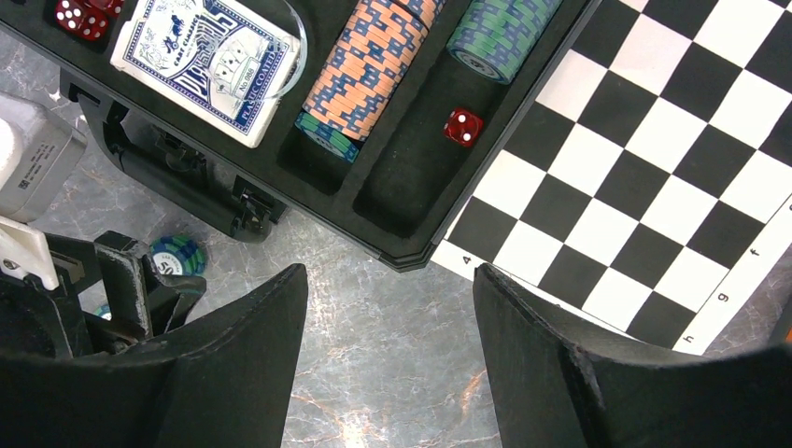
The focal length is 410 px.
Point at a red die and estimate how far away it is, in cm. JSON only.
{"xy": [463, 126], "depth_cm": 23.1}
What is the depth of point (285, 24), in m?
0.213
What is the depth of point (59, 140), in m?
0.153
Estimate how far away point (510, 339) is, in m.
0.103
